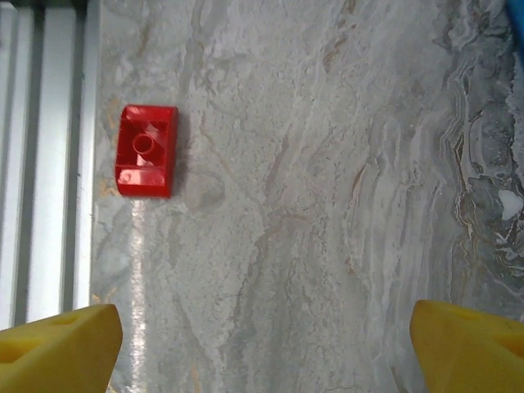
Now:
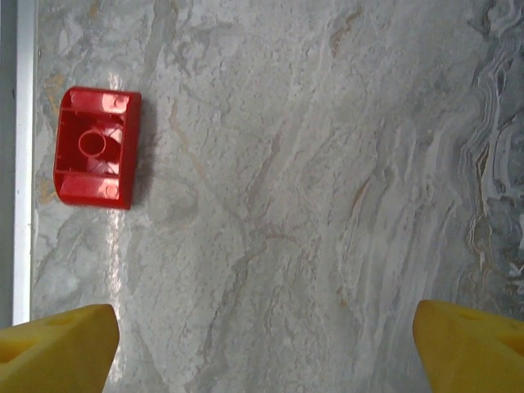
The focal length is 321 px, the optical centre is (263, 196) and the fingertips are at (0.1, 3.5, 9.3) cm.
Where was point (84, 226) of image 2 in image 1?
[134, 213]
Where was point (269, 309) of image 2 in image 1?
[288, 279]
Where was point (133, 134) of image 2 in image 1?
[173, 139]
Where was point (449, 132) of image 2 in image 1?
[427, 126]
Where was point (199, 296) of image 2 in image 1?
[228, 269]
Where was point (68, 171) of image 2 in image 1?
[125, 165]
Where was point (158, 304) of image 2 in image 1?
[194, 277]
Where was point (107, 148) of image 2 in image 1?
[154, 147]
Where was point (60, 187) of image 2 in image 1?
[119, 177]
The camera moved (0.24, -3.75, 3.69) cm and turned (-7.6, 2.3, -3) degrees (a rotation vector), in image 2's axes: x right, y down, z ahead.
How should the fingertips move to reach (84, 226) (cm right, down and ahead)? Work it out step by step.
Same point in image 1: (134, 213)
Lens distortion: small
With the camera's turn undone = (134, 213) rotated by (7.6, -2.3, 3) degrees = (119, 163)
Shift in y = 163 - 226 = -63 px
Pixels from centre = 163 - 196 = -33 px
Depth = (focal length * move down - pixels from centre * move ahead) / shift = (321 * (-3.75) - (-33) * 3.69) / (-63) = (-1203.75 - (-121.77)) / (-63) = -1081.98 / (-63) = 17.2 cm
Right of the camera = (x - centre x) * depth / focal length = (84 - 263) * 17.2 / 321 = -9.6 cm
Down from the camera = (y - centre y) * depth / focal length = (226 - 196) * 17.2 / 321 = 1.6 cm
Offset = (right, down, depth) - fingertips = (-9.6, 1.6, 17.2) - (0.1, 3.5, 9.3) = (-9.7, -1.9, 7.9) cm
Would the fingertips close on that exact spot? no
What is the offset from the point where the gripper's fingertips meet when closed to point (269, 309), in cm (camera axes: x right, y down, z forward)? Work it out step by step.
Same point in image 1: (288, 279)
Lens distortion: small
With the camera's turn undone = (288, 279) rotated by (7.6, -2.3, 3) degrees = (271, 236)
Shift in y = 236 - 309 = -73 px
Pixels from centre = 236 - 196 = 40 px
Depth = (focal length * move down - pixels from centre * move ahead) / shift = (321 * (-3.75) - 40 * 3.69) / (-73) = (-1203.75 - 147.6) / (-73) = -1351.35 / (-73) = 18.5 cm
Right of the camera = (x - centre x) * depth / focal length = (269 - 263) * 18.5 / 321 = 0.3 cm
Down from the camera = (y - centre y) * depth / focal length = (309 - 196) * 18.5 / 321 = 6.5 cm
Offset = (right, down, depth) - fingertips = (0.3, 6.5, 18.5) - (0.1, 3.5, 9.3) = (0.2, 3.0, 9.2) cm
Would the fingertips close on that exact spot? no
